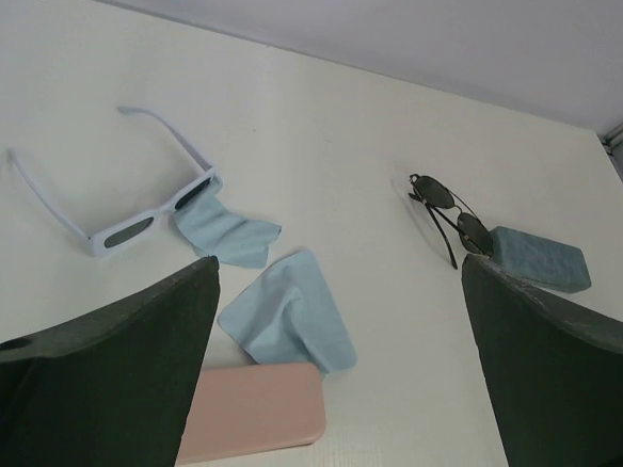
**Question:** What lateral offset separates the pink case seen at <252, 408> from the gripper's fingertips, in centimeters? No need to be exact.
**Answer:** From here, 8 cm to the left.

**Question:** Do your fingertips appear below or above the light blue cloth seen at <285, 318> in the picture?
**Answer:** In the picture, the fingertips are above the light blue cloth seen at <285, 318>.

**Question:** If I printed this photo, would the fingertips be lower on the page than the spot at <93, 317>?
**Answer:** No.

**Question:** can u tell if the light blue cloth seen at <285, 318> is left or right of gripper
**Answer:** Left for the light blue cloth seen at <285, 318>.

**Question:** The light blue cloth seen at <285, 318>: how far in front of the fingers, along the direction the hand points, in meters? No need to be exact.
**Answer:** The light blue cloth seen at <285, 318> is 0.10 m ahead.

